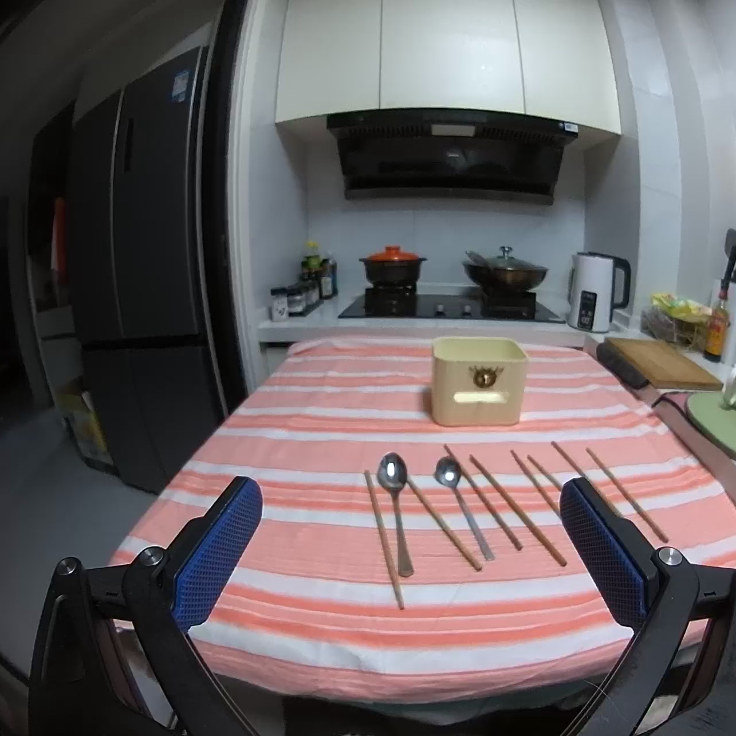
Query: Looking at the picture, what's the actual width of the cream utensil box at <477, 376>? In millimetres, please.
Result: I'd estimate 162 mm.
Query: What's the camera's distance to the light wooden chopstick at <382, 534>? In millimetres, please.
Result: The depth is 391 mm.
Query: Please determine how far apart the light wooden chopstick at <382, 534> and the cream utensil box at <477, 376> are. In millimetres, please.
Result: Straight line: 307 mm.
